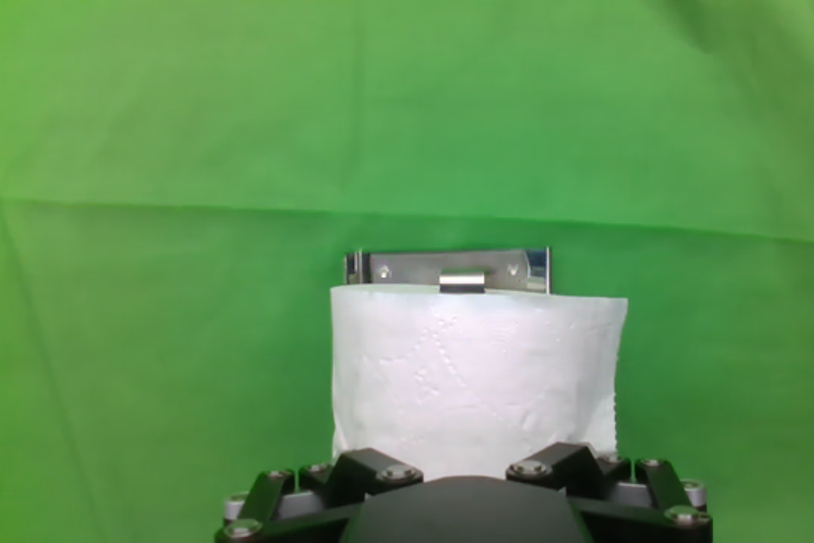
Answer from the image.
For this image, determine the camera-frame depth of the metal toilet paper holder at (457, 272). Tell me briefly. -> Roughly 33.6 cm from the viewpoint.
